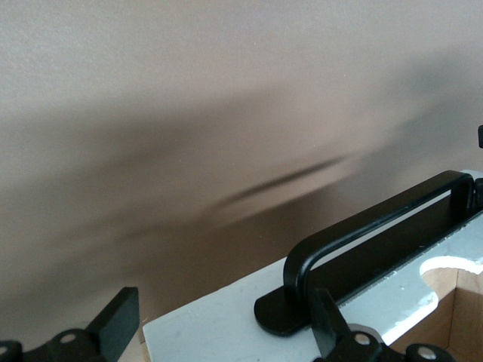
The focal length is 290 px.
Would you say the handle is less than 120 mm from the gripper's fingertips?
Yep
